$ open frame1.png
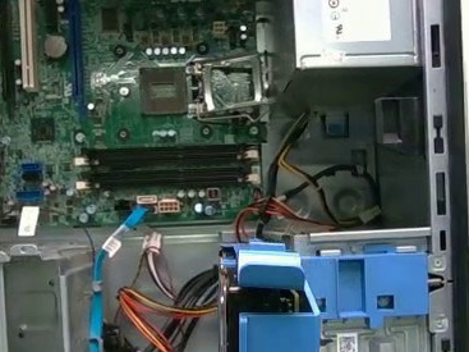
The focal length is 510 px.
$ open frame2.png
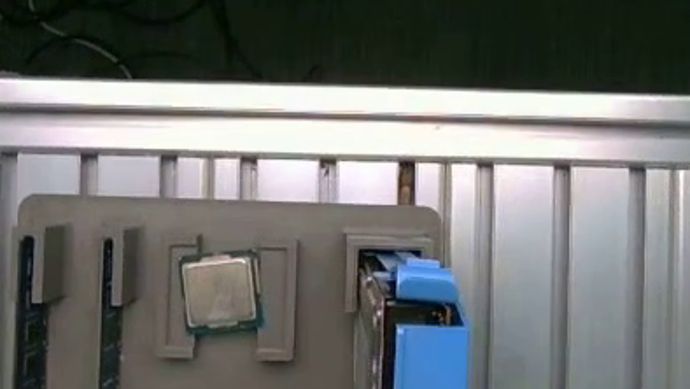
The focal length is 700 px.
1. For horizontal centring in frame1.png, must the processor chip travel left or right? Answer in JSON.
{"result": "right"}
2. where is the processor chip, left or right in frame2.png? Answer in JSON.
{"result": "left"}
